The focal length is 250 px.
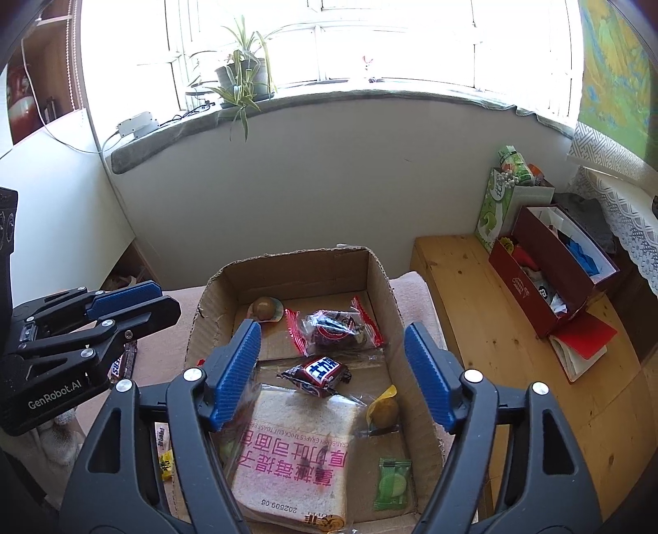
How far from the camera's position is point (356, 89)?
19.10 inches

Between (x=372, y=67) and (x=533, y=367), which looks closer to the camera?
(x=533, y=367)

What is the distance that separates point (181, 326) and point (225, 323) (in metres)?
0.081

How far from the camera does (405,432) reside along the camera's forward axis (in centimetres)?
16.1

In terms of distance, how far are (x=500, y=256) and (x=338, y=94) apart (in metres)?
0.592

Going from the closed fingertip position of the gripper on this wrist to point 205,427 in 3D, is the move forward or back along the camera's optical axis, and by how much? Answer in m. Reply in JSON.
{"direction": "back", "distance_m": 0.072}

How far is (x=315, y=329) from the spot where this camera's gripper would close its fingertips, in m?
0.089

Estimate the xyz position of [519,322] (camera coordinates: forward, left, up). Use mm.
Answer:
(485, -465, -156)

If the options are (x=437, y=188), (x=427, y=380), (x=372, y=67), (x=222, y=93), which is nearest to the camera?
(x=427, y=380)

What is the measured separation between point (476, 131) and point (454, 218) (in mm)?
284

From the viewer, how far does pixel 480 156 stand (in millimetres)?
574

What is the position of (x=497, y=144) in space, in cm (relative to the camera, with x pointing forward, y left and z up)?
(54.4, -46.7, 32.1)

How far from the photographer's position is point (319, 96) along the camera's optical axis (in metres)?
0.489

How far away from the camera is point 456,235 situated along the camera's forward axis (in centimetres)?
75.7

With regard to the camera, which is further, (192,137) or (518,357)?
(192,137)

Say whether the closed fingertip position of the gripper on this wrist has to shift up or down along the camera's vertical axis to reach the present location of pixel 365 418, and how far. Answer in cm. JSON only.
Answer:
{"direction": "down", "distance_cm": 8.1}

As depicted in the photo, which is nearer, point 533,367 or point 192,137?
point 533,367

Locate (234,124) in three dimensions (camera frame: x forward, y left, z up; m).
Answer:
(0.514, 0.231, 0.323)

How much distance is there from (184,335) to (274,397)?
6.41 inches

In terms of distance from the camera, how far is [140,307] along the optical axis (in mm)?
109

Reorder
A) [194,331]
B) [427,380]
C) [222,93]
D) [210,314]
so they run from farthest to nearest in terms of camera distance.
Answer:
[222,93] > [210,314] > [194,331] > [427,380]

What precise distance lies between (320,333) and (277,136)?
0.502 m

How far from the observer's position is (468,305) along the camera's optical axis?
551mm

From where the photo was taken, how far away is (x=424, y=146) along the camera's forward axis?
0.568 m

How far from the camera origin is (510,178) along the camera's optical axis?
515 mm

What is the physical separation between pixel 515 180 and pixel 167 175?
0.933 m

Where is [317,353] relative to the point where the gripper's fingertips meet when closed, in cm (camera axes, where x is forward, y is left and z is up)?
(8.0, 1.2, -4.5)
